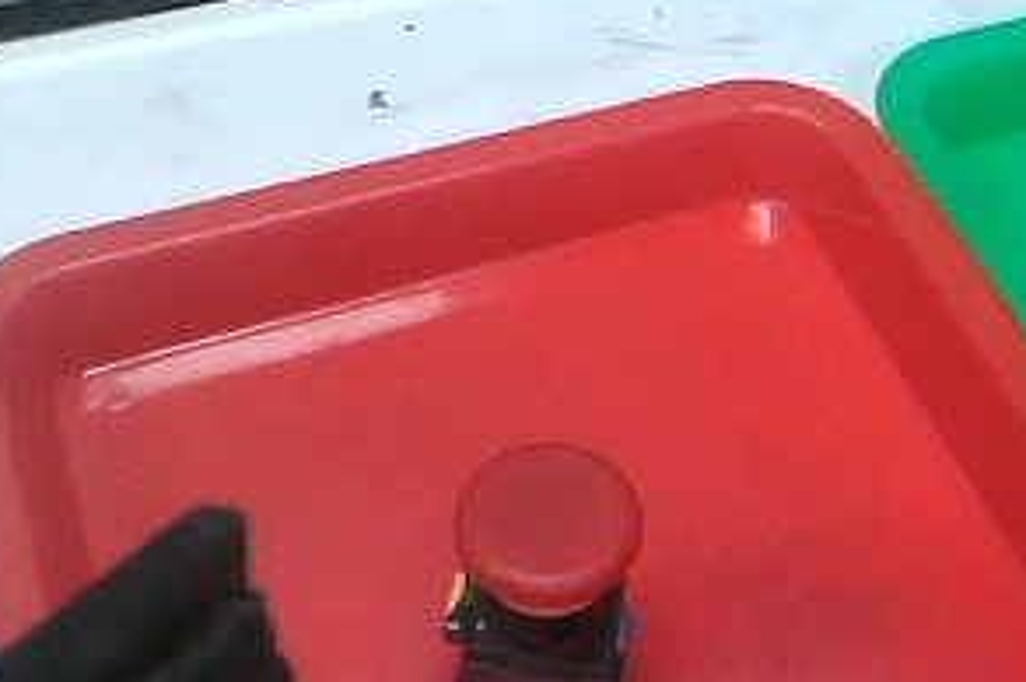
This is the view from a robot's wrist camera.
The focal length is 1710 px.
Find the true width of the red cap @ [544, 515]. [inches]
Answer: around 1.4 inches
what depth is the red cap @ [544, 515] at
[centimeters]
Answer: around 34.9 centimeters
